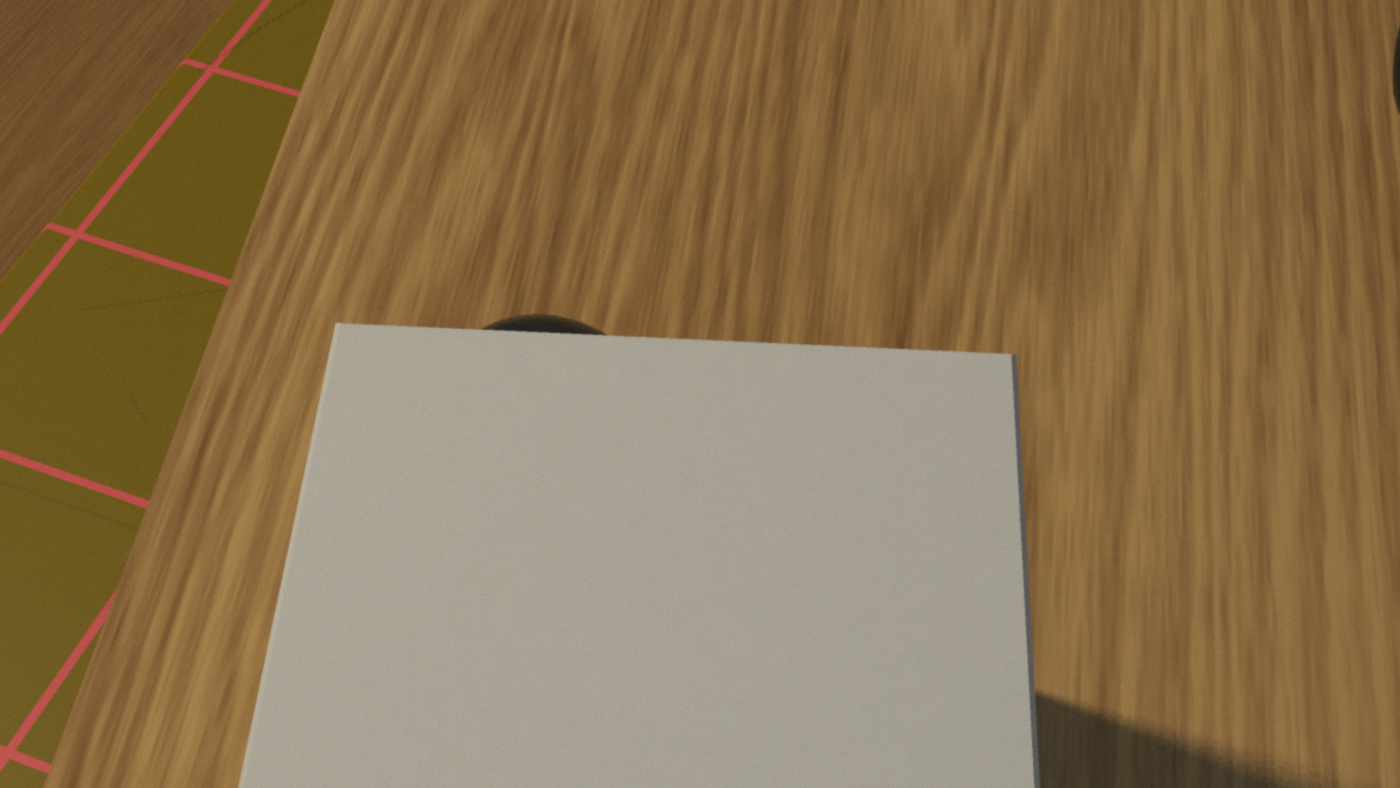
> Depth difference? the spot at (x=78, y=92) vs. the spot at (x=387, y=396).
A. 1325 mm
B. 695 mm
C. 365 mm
A. 1325 mm
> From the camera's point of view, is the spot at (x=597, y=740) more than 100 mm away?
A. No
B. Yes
B. Yes
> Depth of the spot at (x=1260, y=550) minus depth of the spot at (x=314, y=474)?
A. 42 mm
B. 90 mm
B. 90 mm
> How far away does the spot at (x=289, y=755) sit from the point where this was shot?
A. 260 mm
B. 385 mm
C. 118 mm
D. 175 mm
A. 260 mm
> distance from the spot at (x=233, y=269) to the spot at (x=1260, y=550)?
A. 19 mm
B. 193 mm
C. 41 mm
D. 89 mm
B. 193 mm
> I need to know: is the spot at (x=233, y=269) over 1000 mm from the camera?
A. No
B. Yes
A. No
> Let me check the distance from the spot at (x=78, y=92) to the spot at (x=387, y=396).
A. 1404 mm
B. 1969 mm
A. 1404 mm
